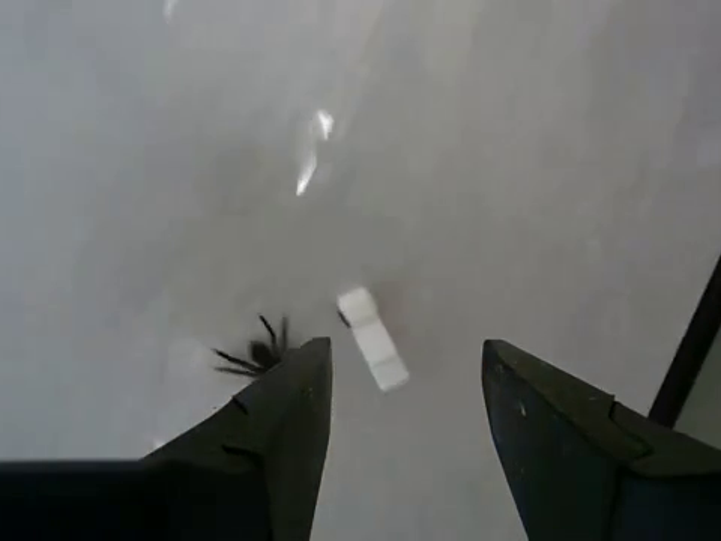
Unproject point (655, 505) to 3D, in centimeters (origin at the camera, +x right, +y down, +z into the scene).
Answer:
(3.2, 2.6, 5.2)

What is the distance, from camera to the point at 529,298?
7.22 inches

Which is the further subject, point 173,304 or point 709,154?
point 709,154

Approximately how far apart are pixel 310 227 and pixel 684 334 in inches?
6.50

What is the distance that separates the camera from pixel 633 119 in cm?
18.0

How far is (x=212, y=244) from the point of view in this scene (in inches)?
6.05

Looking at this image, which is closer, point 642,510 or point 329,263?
point 642,510

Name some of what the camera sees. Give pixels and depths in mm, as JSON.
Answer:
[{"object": "black spider", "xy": [253, 352], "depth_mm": 162}]

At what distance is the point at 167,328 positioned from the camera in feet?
0.508

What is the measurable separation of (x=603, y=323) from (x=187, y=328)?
0.157 metres

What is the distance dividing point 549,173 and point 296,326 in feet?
0.346

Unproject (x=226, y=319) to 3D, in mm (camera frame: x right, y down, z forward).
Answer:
(-44, 16, 159)

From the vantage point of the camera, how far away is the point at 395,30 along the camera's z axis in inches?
6.09

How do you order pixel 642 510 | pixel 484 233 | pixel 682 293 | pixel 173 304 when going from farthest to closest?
pixel 682 293, pixel 484 233, pixel 173 304, pixel 642 510

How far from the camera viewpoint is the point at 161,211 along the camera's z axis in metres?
0.149

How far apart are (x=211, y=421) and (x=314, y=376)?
0.022 metres

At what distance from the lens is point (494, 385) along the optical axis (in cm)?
9.7

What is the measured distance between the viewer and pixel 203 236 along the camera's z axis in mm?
153
